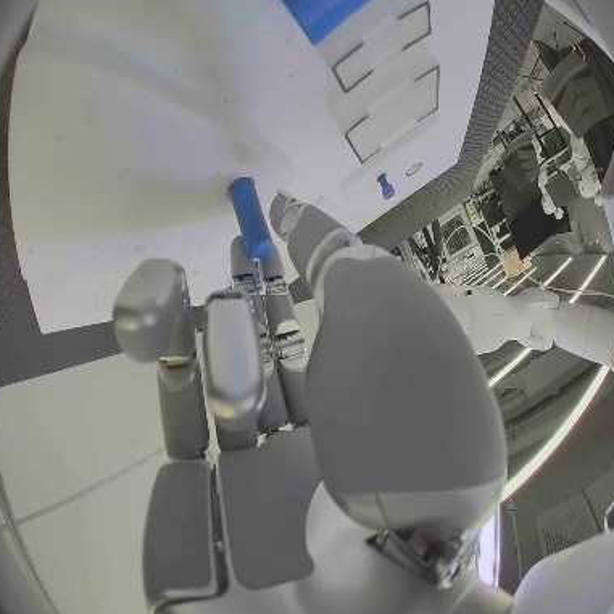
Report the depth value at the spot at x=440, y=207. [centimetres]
45.2cm.
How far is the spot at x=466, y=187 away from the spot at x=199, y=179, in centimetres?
58.1cm.
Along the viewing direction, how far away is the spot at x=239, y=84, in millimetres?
73mm.
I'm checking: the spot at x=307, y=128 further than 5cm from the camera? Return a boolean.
True
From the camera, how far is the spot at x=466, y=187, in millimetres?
415mm.
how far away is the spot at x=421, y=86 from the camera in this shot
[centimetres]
8.6cm.
